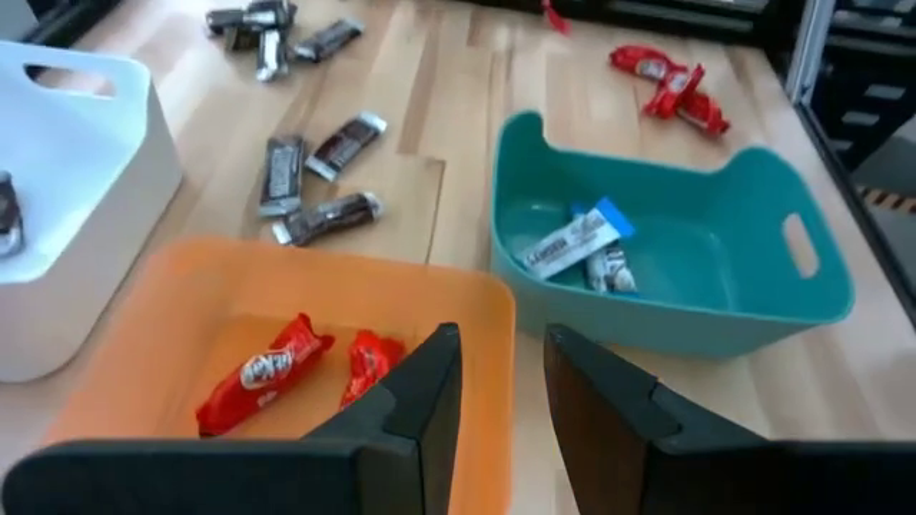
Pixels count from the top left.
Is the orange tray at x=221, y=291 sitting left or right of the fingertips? Left
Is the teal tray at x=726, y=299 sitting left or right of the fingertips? Right
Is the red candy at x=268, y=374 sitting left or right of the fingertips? Left
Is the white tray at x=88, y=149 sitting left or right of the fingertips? Left
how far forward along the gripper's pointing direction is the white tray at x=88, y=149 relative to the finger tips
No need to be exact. 25 centimeters
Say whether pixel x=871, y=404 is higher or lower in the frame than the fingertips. Lower
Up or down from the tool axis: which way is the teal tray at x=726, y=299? Down
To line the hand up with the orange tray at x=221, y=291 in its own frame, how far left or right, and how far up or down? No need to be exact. 15 centimeters left / 5 centimeters down
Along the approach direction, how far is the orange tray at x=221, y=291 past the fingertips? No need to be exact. 15 centimeters
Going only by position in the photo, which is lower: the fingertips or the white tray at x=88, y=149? The fingertips
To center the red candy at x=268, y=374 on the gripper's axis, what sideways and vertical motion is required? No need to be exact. 11 centimeters left / 8 centimeters down
